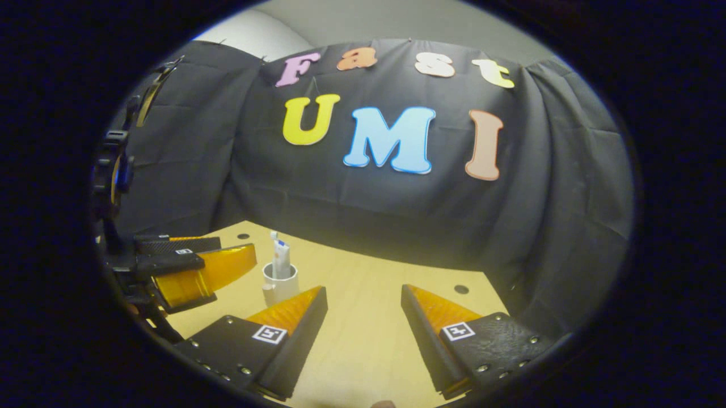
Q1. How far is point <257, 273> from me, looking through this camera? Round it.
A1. 0.43 m, roughly.

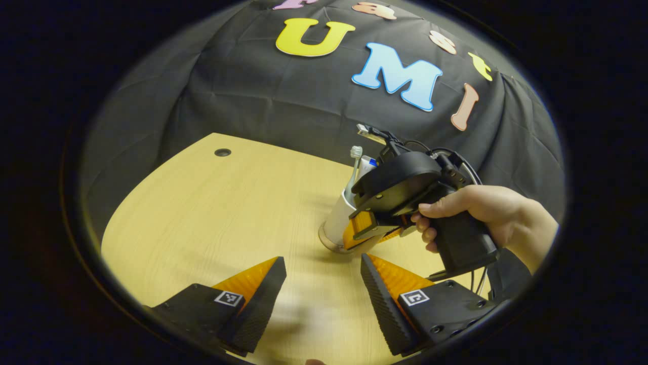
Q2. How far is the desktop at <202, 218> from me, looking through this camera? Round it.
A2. 0.26 m, roughly.

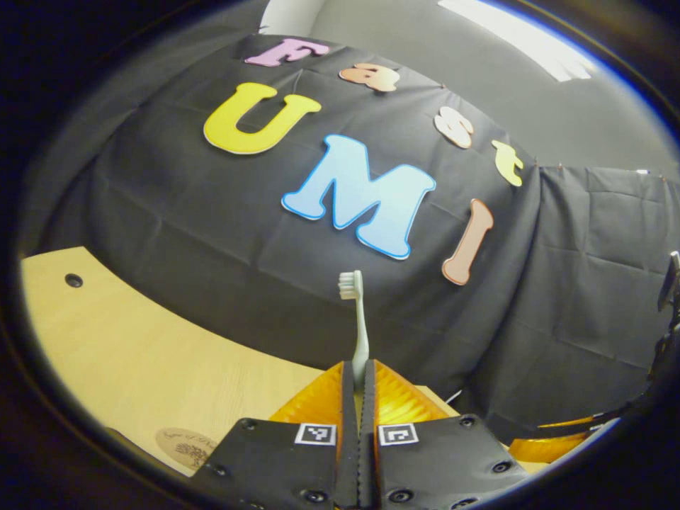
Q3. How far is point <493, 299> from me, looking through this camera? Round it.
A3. 0.75 m, roughly.

